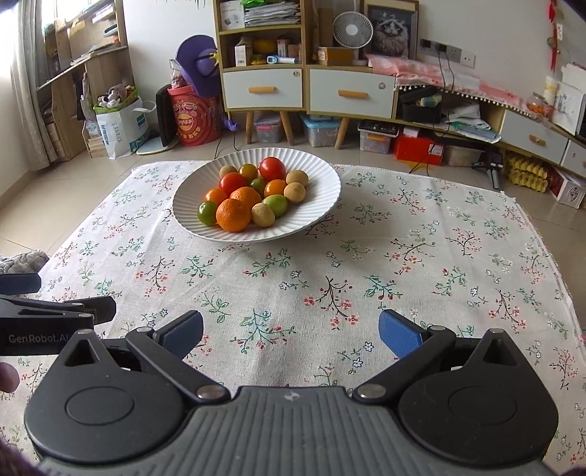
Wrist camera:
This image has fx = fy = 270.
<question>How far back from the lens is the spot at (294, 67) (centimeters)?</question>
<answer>93.6cm.</answer>
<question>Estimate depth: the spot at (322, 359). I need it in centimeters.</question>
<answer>21.0cm.</answer>
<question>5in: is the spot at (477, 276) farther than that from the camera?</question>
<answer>Yes.</answer>
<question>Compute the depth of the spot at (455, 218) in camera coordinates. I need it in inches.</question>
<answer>13.0in.</answer>
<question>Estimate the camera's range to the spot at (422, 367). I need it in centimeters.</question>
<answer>6.4cm.</answer>
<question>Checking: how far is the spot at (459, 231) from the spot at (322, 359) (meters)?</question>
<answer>0.251m.</answer>
